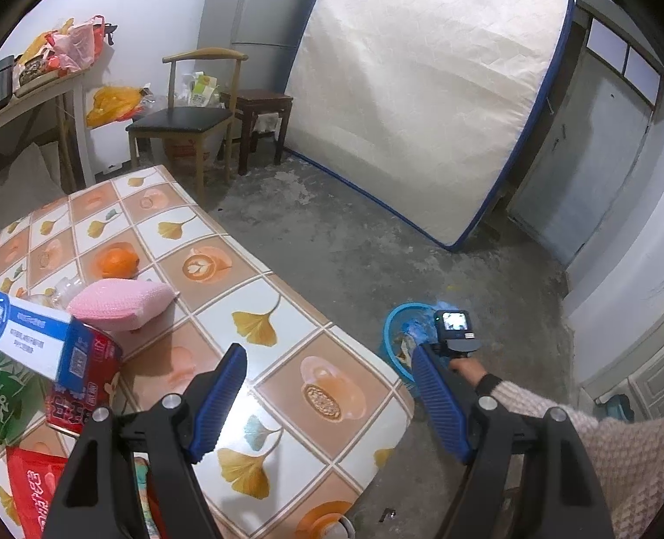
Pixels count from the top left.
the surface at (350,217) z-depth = 52.1 inches
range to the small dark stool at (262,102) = 44.6 inches
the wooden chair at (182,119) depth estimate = 33.9 inches
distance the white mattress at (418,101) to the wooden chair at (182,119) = 43.1 inches
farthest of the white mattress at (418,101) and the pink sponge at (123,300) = the white mattress
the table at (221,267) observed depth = 11.9 inches
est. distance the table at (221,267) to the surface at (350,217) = 42.3 inches
